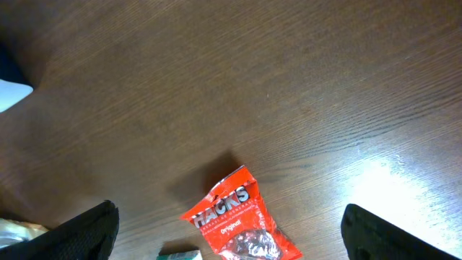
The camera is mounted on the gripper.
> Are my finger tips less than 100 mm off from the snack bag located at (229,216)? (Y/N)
N
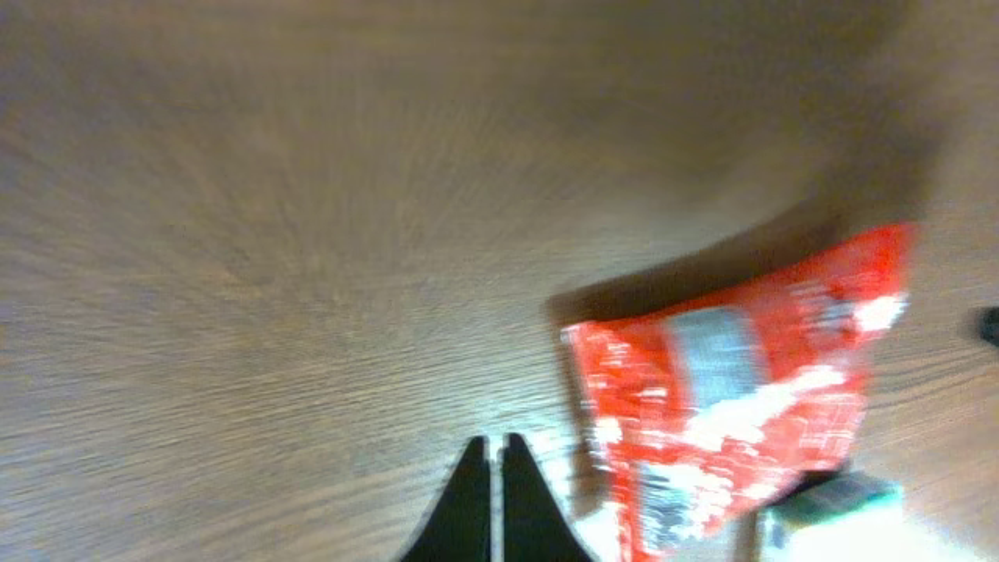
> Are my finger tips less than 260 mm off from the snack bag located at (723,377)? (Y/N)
Y
